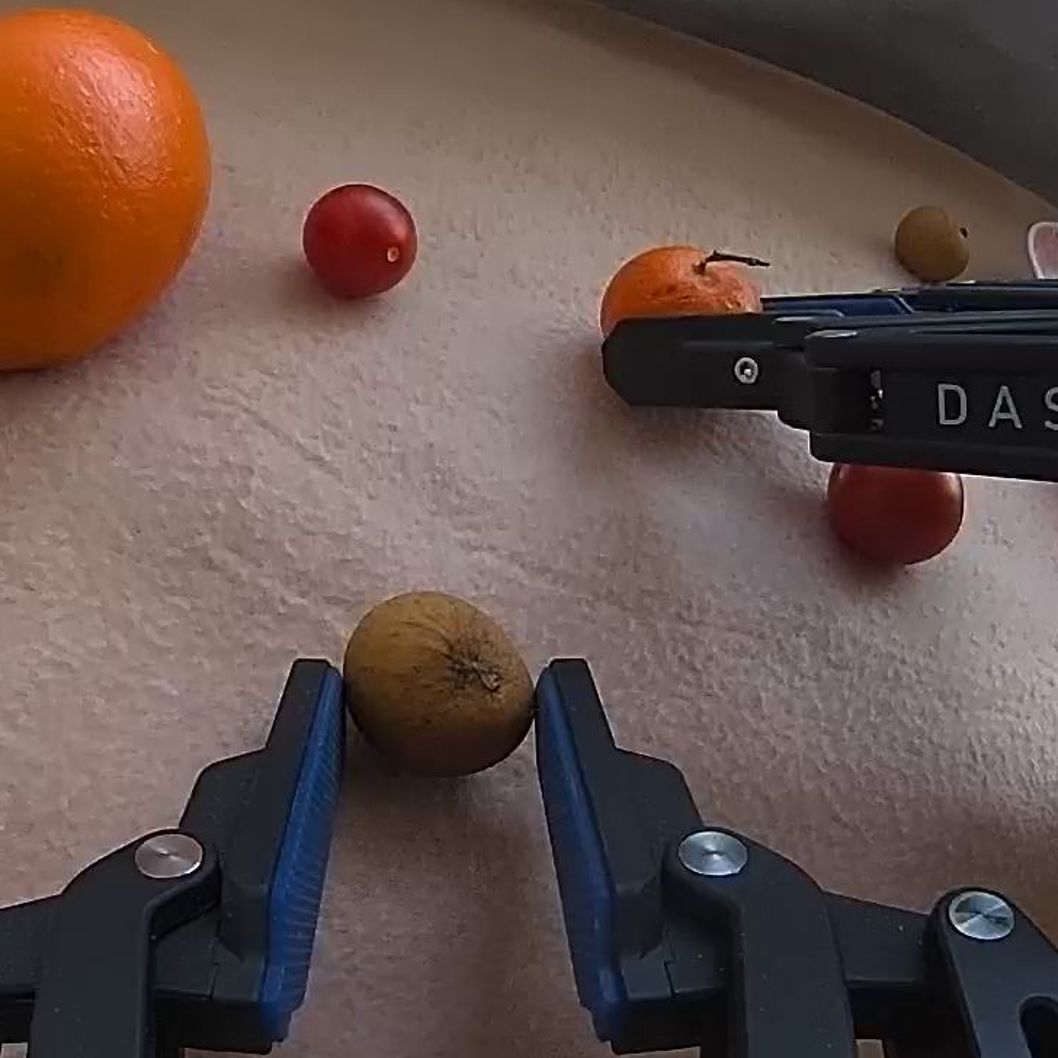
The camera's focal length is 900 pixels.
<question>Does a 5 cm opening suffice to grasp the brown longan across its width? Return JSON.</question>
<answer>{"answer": true}</answer>
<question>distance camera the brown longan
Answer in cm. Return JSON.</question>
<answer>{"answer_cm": 11.3}</answer>
